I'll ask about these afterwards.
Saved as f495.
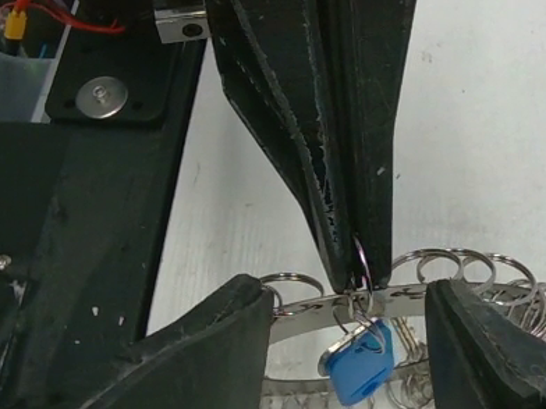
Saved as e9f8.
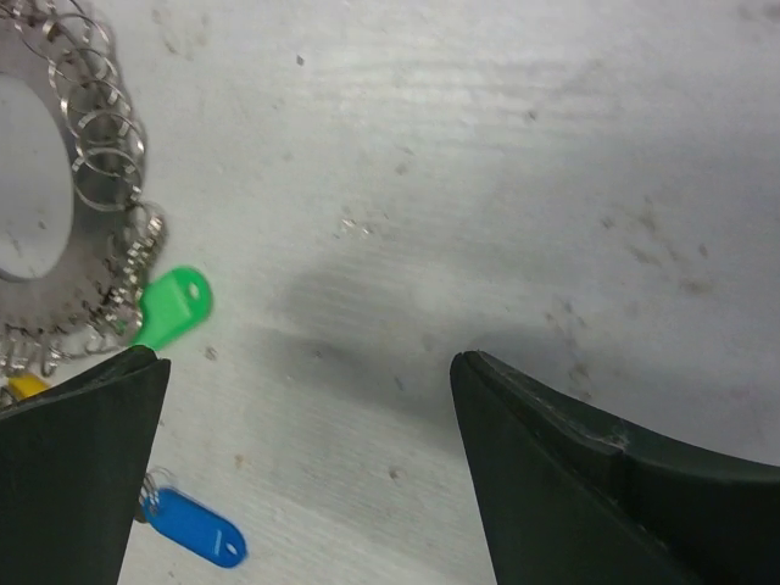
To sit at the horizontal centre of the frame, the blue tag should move right.
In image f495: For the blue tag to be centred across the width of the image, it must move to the left.
